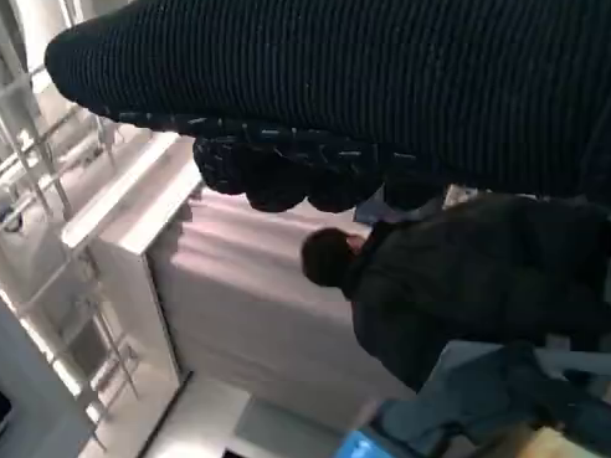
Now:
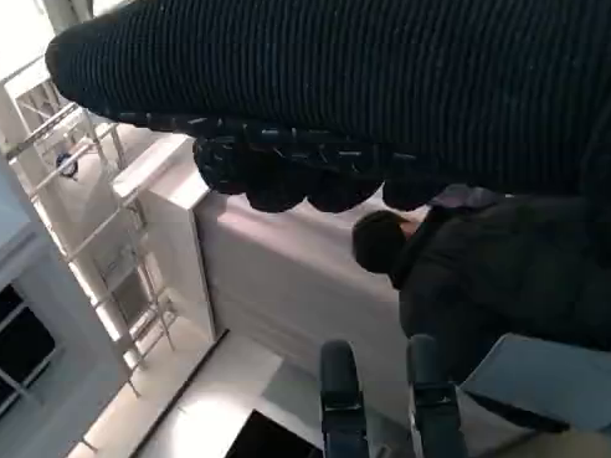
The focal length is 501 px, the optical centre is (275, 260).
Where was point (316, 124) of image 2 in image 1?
on the gripper
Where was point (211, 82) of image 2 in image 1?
on the gripper
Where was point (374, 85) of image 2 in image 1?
on the gripper
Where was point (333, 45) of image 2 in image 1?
on the gripper
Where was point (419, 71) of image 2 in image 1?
on the gripper
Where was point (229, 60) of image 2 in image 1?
on the gripper
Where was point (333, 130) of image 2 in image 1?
on the gripper
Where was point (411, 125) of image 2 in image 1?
on the gripper
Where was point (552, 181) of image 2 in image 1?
on the gripper
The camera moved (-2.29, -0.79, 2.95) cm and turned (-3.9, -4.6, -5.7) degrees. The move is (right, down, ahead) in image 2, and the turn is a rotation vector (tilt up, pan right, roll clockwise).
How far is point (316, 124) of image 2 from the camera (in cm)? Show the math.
Match in image 1: it moves with the camera, so can't triangulate
Estimated depth: about 6.4 cm
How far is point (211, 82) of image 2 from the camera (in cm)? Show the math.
Match in image 1: it moves with the camera, so can't triangulate
Estimated depth: about 6.7 cm
